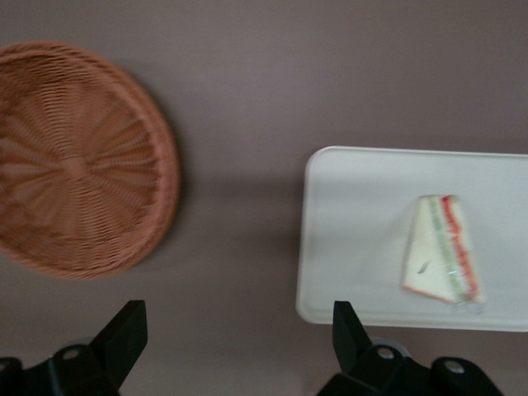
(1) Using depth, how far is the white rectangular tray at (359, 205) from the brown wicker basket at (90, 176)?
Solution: 37.2 centimeters
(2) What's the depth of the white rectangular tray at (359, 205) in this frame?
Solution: 44.9 centimeters
